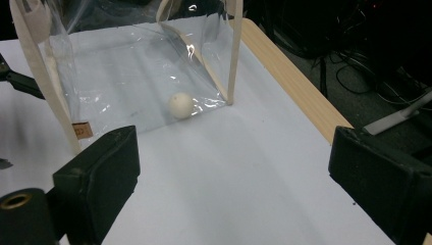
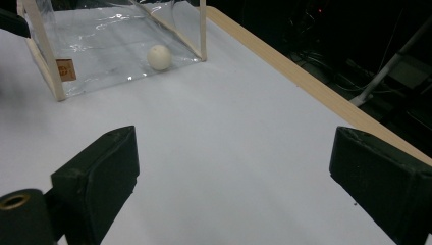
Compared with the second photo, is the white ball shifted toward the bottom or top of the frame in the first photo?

bottom

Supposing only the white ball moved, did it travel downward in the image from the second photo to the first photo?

yes

